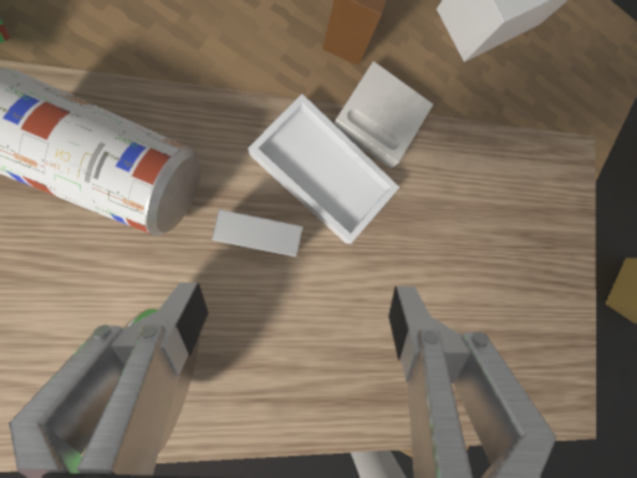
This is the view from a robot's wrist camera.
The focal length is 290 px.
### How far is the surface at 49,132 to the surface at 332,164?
18.7 cm.

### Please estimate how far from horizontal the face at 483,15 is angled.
90 deg.

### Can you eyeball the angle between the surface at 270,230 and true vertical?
90 deg.

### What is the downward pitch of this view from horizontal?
81 deg.

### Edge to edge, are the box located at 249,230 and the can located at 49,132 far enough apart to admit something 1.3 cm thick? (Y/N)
Y.

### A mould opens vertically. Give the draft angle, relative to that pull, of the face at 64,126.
75 deg.

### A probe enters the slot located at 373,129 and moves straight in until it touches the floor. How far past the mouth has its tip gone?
0.5 cm.

